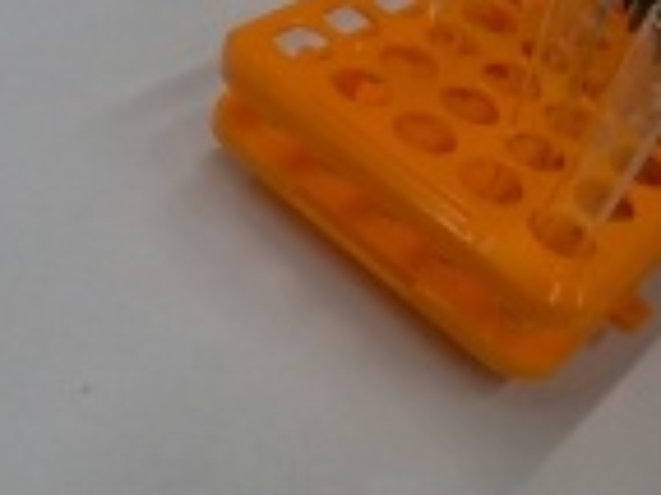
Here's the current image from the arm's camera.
Distance of the rack at column 436, row 164 from the lens?
Answer: 0.263 m
What is the depth value of the spot at column 25, row 233?
Answer: 0.274 m
Please give distance of the spot at column 270, row 326 from the rack at column 436, row 164.
Answer: 0.063 m
Distance of the spot at column 441, row 196 from the lens?
Answer: 0.255 m
If you stretched a string from the spot at column 25, row 233 straight to the spot at column 441, row 196, how long would it be?
Answer: 0.114 m
